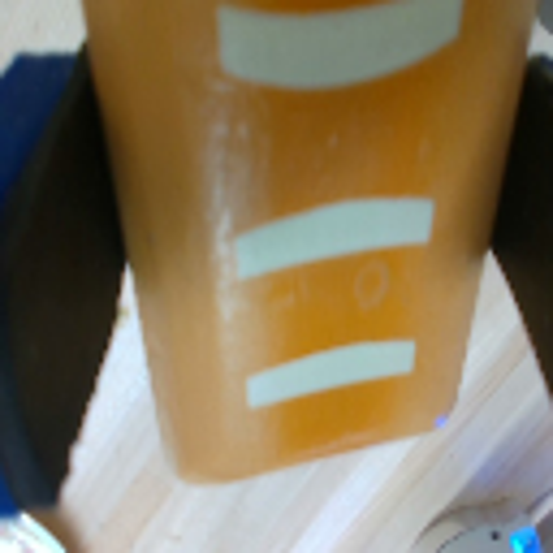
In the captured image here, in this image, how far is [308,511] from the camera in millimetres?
485

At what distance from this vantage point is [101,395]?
397 mm

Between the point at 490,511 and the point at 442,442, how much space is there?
96 millimetres

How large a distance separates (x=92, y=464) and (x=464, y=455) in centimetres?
33.0

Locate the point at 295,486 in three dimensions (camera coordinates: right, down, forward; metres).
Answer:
(0.016, 0.139, 0.471)

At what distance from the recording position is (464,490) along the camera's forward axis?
523mm

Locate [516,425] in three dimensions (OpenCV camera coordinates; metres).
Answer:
(0.223, 0.105, 0.503)

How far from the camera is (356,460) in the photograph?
0.476 metres

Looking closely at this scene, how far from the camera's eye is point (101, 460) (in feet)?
1.389

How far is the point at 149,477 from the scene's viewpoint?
17.27 inches

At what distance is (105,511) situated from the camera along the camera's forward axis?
0.442m

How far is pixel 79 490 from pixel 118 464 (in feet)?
0.116

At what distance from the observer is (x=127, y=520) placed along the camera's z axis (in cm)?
44.9

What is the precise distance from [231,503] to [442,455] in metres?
0.197

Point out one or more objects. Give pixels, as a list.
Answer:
- bread (308,226)
